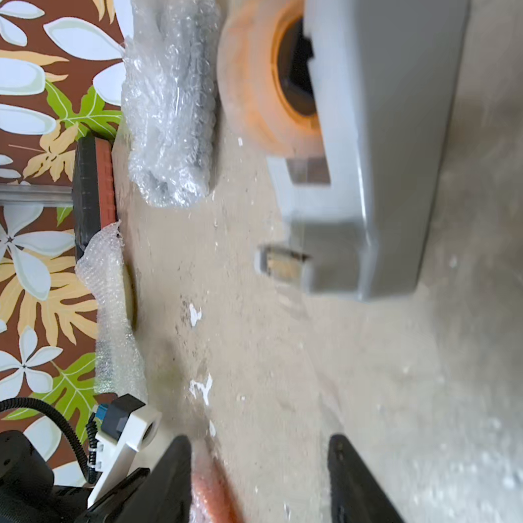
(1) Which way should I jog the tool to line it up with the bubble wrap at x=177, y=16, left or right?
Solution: Left, as far as I can tell.
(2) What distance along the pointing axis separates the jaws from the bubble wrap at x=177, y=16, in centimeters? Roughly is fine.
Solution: Approximately 20 cm.
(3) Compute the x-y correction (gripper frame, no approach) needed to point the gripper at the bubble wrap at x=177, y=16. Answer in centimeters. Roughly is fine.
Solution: Move the gripper 5 cm left and 13 cm up.
